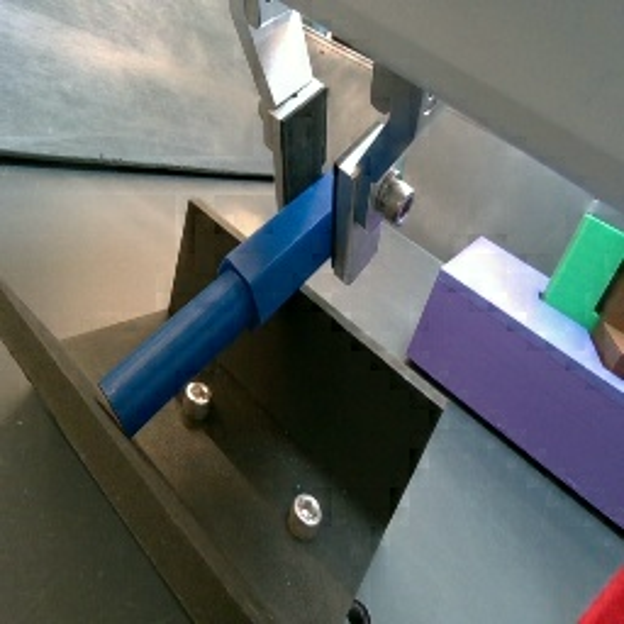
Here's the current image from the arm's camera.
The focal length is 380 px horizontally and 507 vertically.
Q1. Which would the camera see as farther away: pixel [576, 198] or the fixture @ [293, 403]?
A1. Pixel [576, 198]

Q2. how far away is pixel [435, 496] from the camera in this shot
A2. Roughly 0.170m

Q3. Please tell me whether pixel [98, 176] or pixel [452, 327] is farther from the camera.
A3. Pixel [98, 176]

